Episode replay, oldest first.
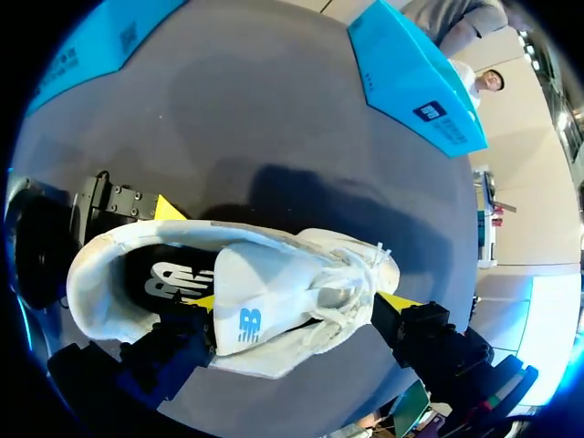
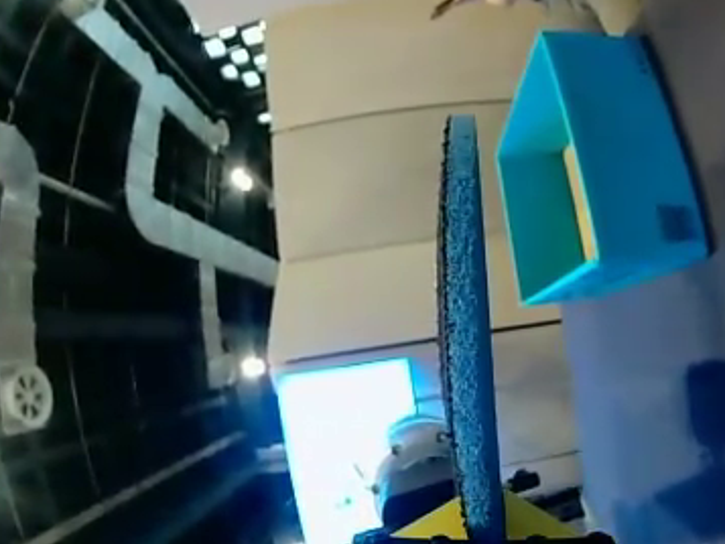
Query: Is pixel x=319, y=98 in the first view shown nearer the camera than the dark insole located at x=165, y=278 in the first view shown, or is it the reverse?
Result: The dark insole located at x=165, y=278 in the first view shown
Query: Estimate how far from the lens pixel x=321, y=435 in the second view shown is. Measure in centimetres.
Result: About 186.5 cm
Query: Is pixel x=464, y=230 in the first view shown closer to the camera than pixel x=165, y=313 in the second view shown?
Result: Yes
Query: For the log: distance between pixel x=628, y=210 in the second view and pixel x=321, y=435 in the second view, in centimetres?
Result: About 176.5 cm
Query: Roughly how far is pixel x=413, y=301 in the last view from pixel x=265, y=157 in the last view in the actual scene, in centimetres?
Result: About 435.3 cm
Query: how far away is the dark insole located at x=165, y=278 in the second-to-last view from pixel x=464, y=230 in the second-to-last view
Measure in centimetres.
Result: About 68.7 cm
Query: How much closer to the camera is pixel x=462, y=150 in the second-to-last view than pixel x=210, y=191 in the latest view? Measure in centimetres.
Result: 533.5 cm
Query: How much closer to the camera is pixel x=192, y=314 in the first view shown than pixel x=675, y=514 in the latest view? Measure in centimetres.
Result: 34.7 cm
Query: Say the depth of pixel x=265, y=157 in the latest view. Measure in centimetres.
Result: About 573.8 cm
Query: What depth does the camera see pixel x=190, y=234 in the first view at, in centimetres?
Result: About 8.9 cm
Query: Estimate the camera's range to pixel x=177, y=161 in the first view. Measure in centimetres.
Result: About 15.3 cm
